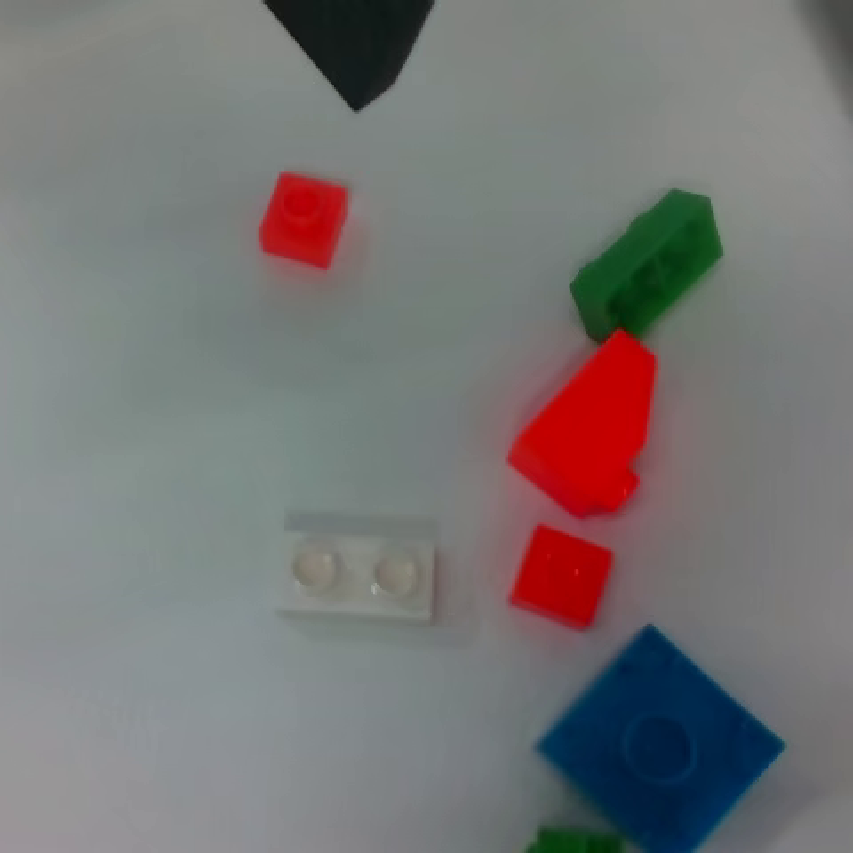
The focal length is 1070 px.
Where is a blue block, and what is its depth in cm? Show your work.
Location: (658, 745)
Opposite edges: (603, 811), (715, 686)
Size in pixels = √((715 - 603)² + (811 - 686)²) = 168 px
Real size ≈ 3.1 cm
Depth = focal length · real size / size in pixels = 1070 · 3.1 / 168 = 19.7 cm
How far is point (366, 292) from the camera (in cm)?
23.5
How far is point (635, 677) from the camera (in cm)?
20.1
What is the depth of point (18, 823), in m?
0.21
